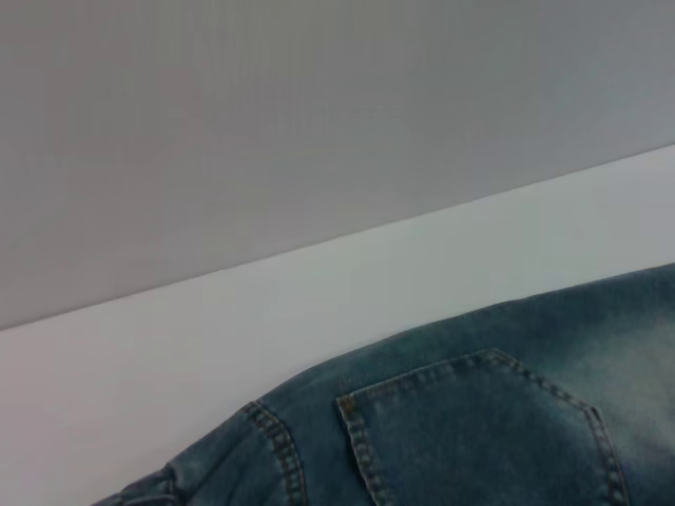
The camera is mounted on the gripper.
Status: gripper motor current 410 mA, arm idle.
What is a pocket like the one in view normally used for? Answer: It is used for carrying small items such as a phone or wallet.
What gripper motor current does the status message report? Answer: The gripper motor current is 410 mA.
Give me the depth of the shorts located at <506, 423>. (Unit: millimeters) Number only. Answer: 342
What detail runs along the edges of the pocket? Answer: Lines of stitching
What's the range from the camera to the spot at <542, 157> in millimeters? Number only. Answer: 512
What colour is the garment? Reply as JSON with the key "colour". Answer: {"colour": "blue"}
